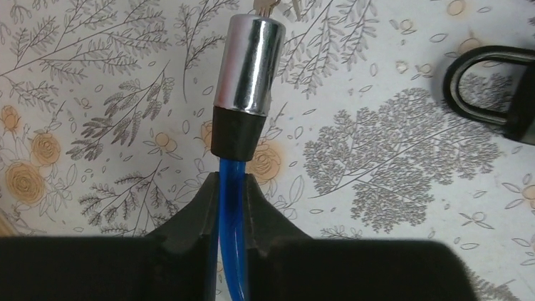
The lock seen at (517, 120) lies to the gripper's right.
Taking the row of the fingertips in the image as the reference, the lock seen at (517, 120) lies above it.
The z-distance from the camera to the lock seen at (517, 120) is 16.2 centimetres.
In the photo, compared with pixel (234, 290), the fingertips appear higher.
